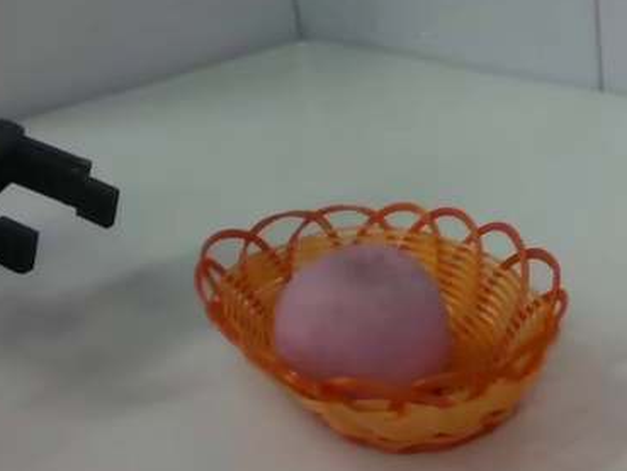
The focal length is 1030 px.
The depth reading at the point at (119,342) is 19.4 inches.
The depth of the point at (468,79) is 31.7 inches.
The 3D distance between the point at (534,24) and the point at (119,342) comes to 16.5 inches.
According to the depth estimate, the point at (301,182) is 25.6 inches from the camera.
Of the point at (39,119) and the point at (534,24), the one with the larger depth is the point at (39,119).
